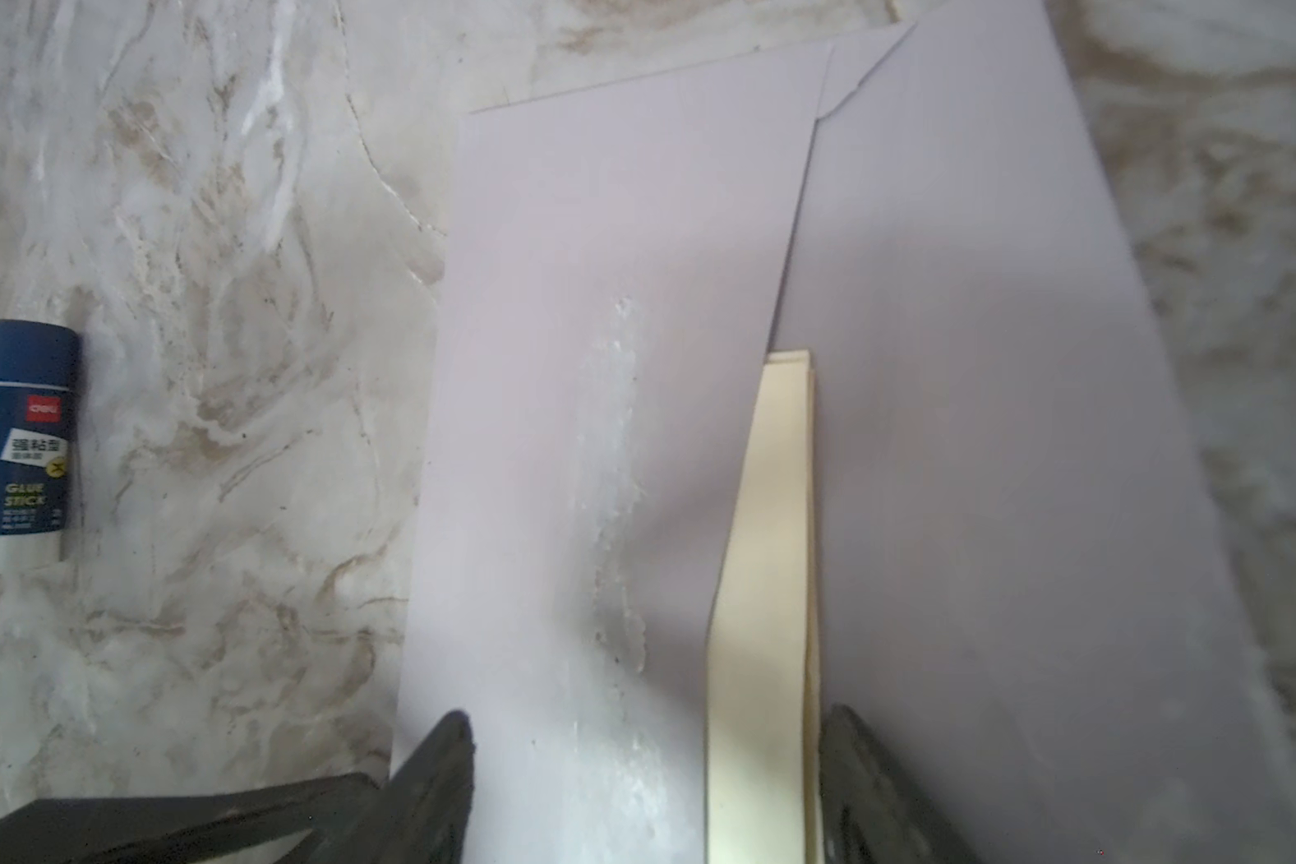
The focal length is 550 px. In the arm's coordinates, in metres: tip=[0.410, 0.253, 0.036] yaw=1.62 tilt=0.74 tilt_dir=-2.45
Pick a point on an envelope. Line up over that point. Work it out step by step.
Envelope: pixel (849, 196)
Spot straight below the gripper: (681, 704)
Error right in the picture ≈ 0.034 m
Error up in the picture ≈ 0.088 m
Picture right, in the arm's axes = (cos(yaw), sin(yaw)) = (cos(1.62), sin(1.62)) = (-0.049, 0.999)
Picture up, in the arm's axes = (-sin(yaw), cos(yaw)) = (-0.999, -0.049)
Move = error right · picture right + error up · picture up = 0.034 · (-0.049, 0.999) + 0.088 · (-0.999, -0.049) = (-0.090, 0.030) m
Goal = tip + move = (0.410, 0.253) + (-0.090, 0.030) = (0.320, 0.283) m
Distance to move = √((-0.090)² + 0.030²) = 0.095 m
Lined up already (within 0.02 m)? 0.095 ≥ 0.02, so no
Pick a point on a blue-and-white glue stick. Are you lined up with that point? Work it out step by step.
Blue-and-white glue stick: pixel (32, 353)
Spot straight below the gripper: (681, 704)
Error right in the picture ≈ -0.286 m
Error up in the picture ≈ 0.092 m
Picture right, in the arm's axes = (cos(yaw), sin(yaw)) = (cos(1.62), sin(1.62)) = (-0.049, 0.999)
Picture up, in the arm's axes = (-sin(yaw), cos(yaw)) = (-0.999, -0.049)
Move = error right · picture right + error up · picture up = -0.286 · (-0.049, 0.999) + 0.092 · (-0.999, -0.049) = (-0.078, -0.290) m
Goal = tip + move = (0.410, 0.253) + (-0.078, -0.290) = (0.332, -0.037) m
Distance to move = √((-0.078)² + (-0.290)²) = 0.300 m
Lined up (within 0.02 m)? 0.300 ≥ 0.02, so no
